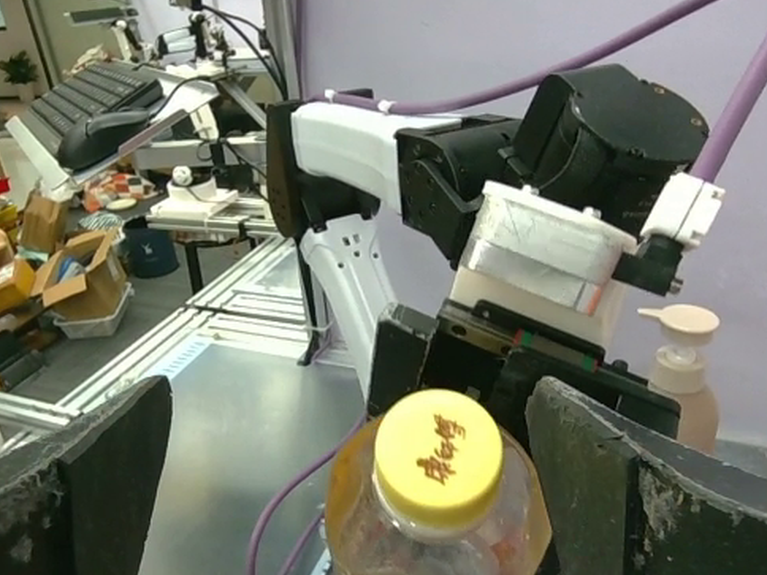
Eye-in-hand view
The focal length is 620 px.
**Question:** distance the yellow cap at (439, 450) and the bottle at (428, 485)
(Unit: meters)
**Answer:** 0.009 m

**Question:** Set the gripper width for the yellow cap at (439, 450): how wide is it?
A) 0.029 m
B) 0.107 m
C) 0.056 m
D) 0.015 m
**Answer:** A) 0.029 m

**Question:** Tell me the distance between the camera and the yellow cap at (439, 450).
A) 0.086 m
B) 0.144 m
**Answer:** B) 0.144 m

